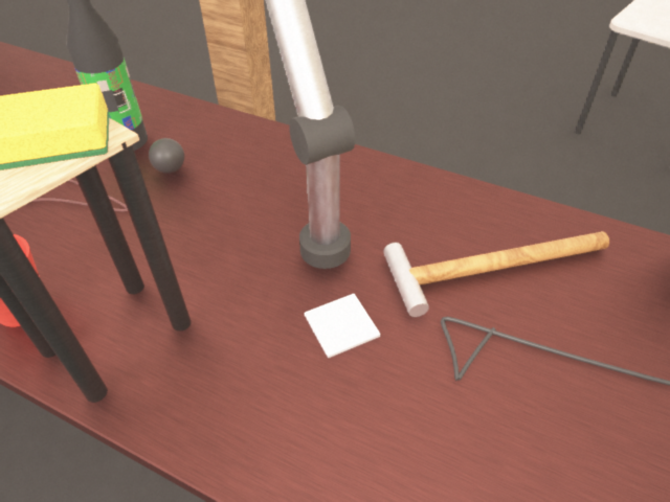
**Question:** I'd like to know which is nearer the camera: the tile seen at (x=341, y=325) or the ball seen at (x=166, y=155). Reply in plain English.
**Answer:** The tile, by the look of it.

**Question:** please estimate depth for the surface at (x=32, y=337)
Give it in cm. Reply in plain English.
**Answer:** Estimated at 64.0 centimeters.

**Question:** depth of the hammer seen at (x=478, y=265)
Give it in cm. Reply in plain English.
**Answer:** Approximately 74.0 centimeters.

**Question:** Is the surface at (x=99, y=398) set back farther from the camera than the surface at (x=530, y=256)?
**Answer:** no

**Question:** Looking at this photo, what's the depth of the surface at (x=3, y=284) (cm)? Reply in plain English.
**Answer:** I'd say 57.3 centimeters.

